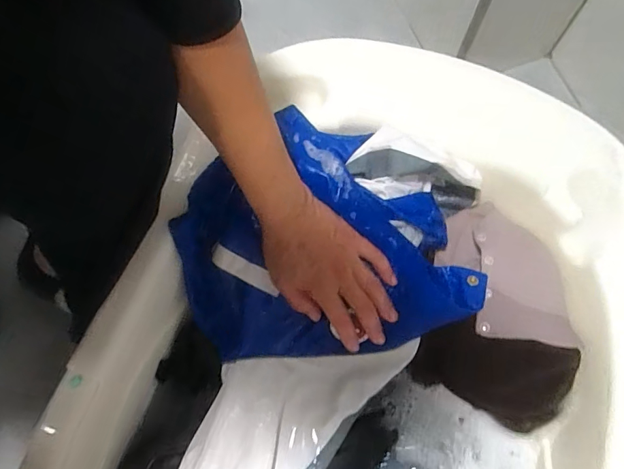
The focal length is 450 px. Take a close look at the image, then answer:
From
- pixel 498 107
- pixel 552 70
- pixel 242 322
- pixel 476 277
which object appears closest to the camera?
pixel 476 277

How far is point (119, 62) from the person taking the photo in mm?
346

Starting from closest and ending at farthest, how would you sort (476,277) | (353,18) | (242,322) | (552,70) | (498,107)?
(476,277) → (242,322) → (498,107) → (552,70) → (353,18)

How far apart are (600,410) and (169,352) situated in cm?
45.0

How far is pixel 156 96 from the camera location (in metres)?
0.366

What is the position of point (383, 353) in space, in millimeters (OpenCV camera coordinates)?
(77, 128, 486)

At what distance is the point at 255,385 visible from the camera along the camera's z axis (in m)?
0.487

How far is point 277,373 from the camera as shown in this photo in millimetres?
491

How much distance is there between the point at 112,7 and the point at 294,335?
339 millimetres

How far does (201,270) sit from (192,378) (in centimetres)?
12.9

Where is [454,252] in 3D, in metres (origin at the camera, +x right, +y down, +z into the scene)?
(0.161, 0.020, 0.507)

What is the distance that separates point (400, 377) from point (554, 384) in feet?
0.518

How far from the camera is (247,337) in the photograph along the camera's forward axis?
48.9 centimetres

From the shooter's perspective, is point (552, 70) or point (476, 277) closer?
point (476, 277)

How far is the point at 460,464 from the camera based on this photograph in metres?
0.478

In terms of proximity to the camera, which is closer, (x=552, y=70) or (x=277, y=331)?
(x=277, y=331)

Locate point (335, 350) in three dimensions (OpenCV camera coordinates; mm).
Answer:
(26, 127, 493)

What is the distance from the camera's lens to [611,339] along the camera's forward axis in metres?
0.435

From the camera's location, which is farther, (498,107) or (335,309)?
(498,107)

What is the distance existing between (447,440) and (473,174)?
0.287 m

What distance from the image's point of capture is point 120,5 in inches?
11.65

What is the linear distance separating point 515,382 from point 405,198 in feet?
0.695

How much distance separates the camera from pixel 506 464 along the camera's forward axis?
1.554ft
